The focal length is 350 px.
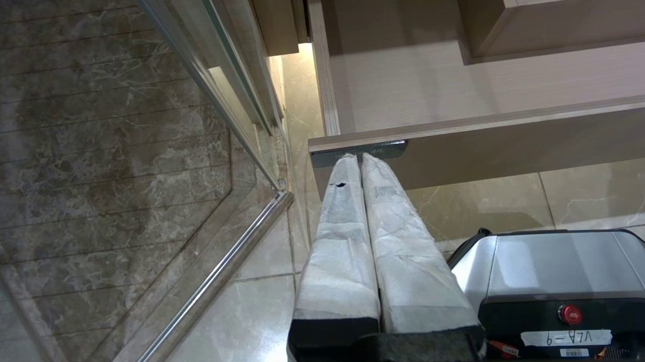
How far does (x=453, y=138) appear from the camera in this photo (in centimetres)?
15.7

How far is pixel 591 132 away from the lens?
0.166 metres

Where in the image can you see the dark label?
(358, 148)

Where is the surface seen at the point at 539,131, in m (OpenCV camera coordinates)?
(0.101, -0.023, 0.160)

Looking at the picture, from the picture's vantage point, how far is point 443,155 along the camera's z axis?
6.77 inches

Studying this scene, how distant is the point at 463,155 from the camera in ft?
0.574

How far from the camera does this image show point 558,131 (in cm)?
16.3

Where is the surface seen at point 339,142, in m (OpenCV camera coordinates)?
(0.007, -0.017, 0.152)

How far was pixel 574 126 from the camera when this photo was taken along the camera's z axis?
161 millimetres

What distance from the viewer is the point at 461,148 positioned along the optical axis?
167 mm

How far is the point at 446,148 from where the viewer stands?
0.545ft
